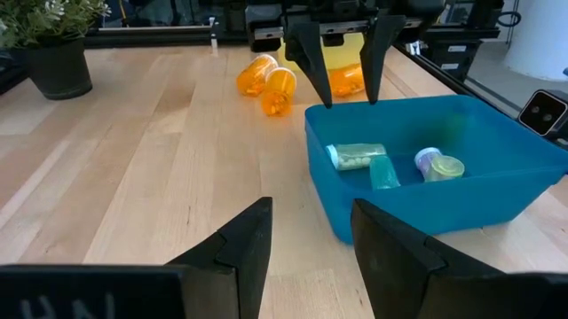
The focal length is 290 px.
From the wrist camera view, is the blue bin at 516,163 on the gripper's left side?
No
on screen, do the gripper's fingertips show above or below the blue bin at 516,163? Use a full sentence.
In the camera image, the gripper's fingertips are below the blue bin at 516,163.
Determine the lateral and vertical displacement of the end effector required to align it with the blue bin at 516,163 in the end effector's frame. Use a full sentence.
In gripper coordinates, pointing the fingers straight at the blue bin at 516,163 calls for a shift of 0.19 m right and 0.03 m down.
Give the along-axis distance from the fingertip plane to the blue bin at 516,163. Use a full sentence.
Along the gripper's pointing direction, the blue bin at 516,163 lies ahead of the fingertips by 0.14 m.
